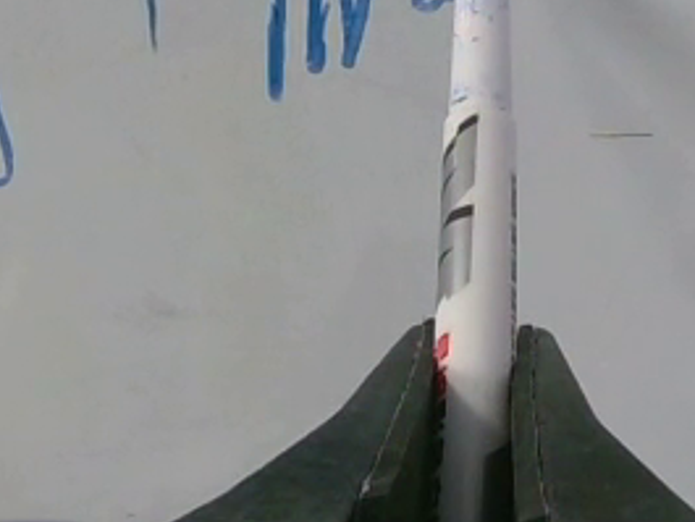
If I'm looking through this camera, how far away is pixel [633, 402]?
(a) 22.7 centimetres (b) 13.9 centimetres
Answer: a
If I'm looking through this camera, how far away is pixel [355, 111]?
(a) 13.3 centimetres (b) 19.7 centimetres (c) 29.1 centimetres
Answer: b
If I'm looking through this camera, how far away is pixel [247, 158]?
(a) 21.1 centimetres (b) 34.9 centimetres (c) 57.7 centimetres
Answer: a
If I'm looking through this camera, how far away is pixel [672, 297]?
(a) 12.8 centimetres (b) 33.3 centimetres (c) 20.7 centimetres (d) 7.9 centimetres
Answer: c
If I'm looking through this camera, how far away is pixel [302, 80]?
(a) 80.4 centimetres (b) 9.7 centimetres (c) 39.7 centimetres (d) 19.6 centimetres
Answer: d
If I'm looking through this camera, how far away is pixel [617, 129]?
(a) 61.0 centimetres (b) 18.5 centimetres (c) 27.5 centimetres (d) 40.9 centimetres
Answer: b
